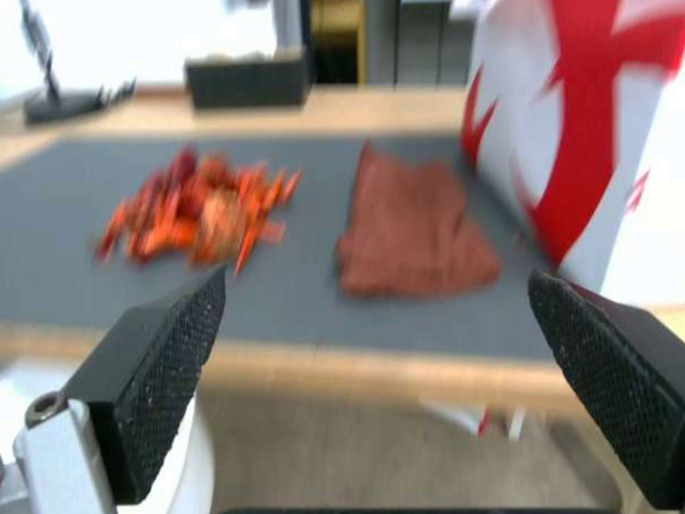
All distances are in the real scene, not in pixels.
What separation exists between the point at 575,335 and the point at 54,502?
120 millimetres

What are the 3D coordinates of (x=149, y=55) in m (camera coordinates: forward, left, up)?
(0.835, 0.444, 0.347)

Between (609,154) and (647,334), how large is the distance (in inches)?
8.03

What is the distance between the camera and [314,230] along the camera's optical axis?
0.38 m

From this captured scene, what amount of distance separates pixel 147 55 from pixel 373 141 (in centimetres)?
60.4

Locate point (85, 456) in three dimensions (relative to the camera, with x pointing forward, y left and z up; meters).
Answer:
(0.063, 0.045, -0.026)

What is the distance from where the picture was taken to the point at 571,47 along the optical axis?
0.886 ft

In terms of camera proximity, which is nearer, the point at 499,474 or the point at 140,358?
the point at 140,358

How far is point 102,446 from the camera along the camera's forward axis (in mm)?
72

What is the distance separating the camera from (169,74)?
0.84 m

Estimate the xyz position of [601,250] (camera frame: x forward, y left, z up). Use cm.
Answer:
(25.6, -18.4, 0.4)

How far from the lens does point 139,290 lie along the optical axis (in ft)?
1.06

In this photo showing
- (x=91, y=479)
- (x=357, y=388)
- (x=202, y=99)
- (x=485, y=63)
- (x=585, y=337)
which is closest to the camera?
(x=91, y=479)

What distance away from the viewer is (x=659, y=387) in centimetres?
7.4

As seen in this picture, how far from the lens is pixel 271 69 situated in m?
0.69

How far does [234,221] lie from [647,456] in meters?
0.32

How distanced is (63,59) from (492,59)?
101.4cm

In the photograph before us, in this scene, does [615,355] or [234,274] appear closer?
[615,355]

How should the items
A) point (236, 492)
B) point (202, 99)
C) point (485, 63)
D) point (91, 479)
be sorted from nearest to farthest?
1. point (91, 479)
2. point (485, 63)
3. point (202, 99)
4. point (236, 492)

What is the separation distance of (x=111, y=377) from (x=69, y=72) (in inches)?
43.66

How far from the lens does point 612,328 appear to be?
3.47 inches

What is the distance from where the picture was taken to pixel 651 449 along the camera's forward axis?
7.6 centimetres

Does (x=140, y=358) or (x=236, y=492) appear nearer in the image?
(x=140, y=358)
